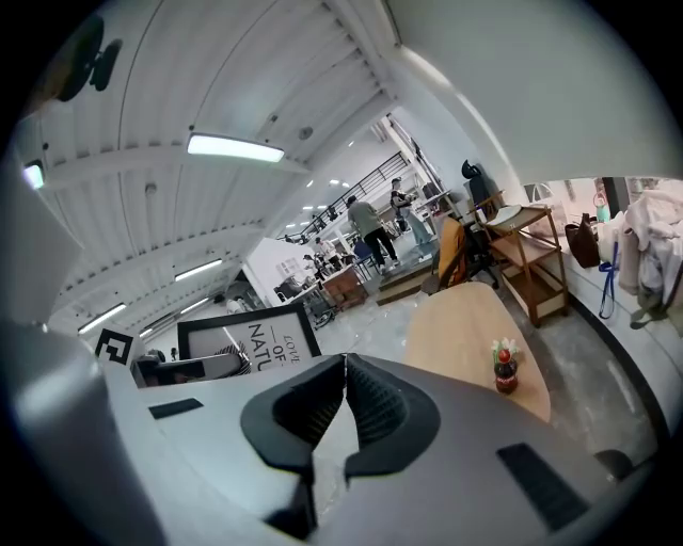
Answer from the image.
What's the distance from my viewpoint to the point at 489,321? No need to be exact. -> Maybe 0.5m.
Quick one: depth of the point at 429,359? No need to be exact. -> Approximately 0.6m.
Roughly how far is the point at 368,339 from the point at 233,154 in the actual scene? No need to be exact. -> I get 2.6m.
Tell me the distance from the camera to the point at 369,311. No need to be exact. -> The point at 369,311 sits about 2.6m away.
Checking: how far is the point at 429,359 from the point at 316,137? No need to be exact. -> It comes to 3.2m.
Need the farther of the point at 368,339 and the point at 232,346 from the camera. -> The point at 368,339 is the farther one.
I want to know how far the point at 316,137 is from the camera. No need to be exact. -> Roughly 2.1m from the viewpoint.
